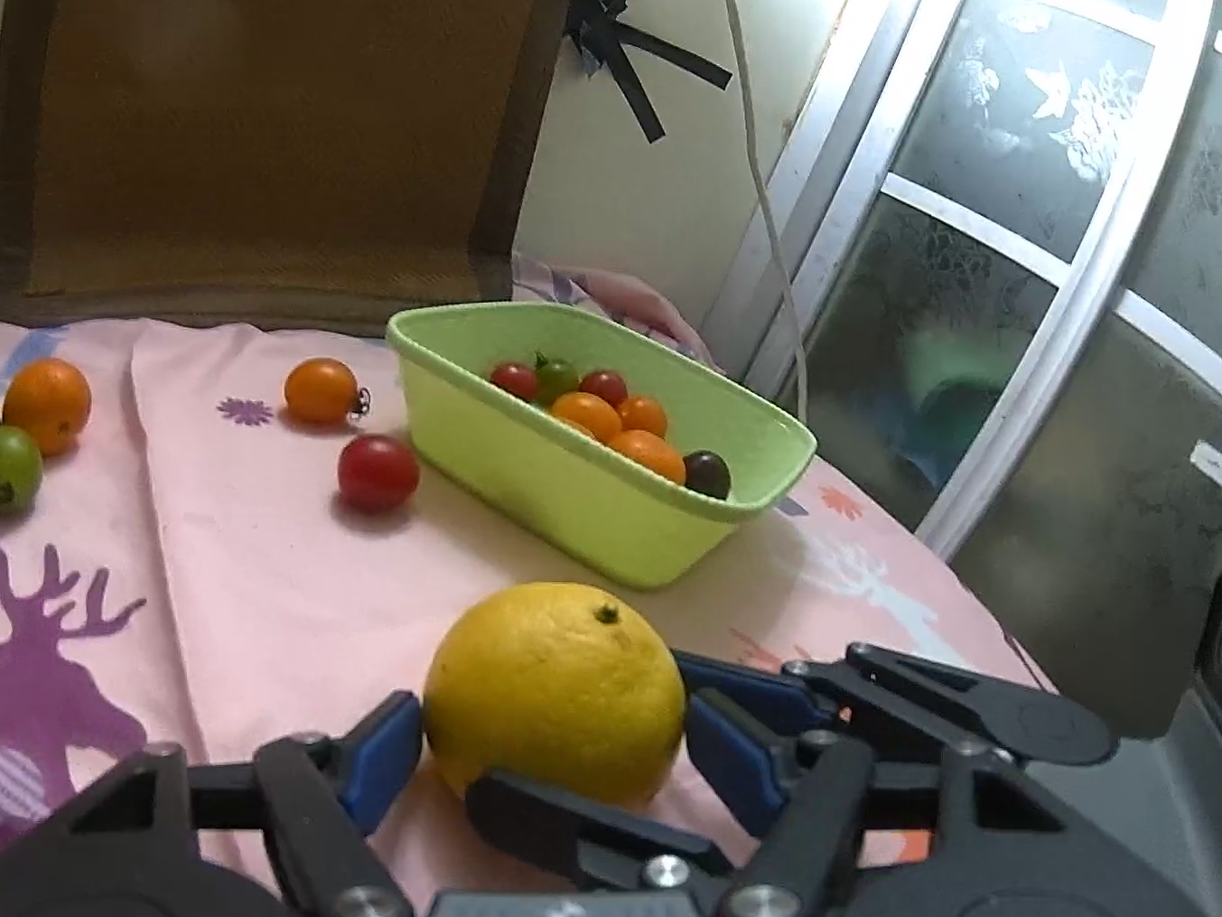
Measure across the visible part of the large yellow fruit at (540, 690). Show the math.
Actual size ≈ 5.4 cm
Edge pixels: (426, 683), (685, 700)
Size in the image = √((685 - 426)² + (700 - 683)²) = 260 px
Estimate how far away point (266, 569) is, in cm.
19.4
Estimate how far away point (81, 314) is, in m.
0.283
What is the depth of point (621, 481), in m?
0.216
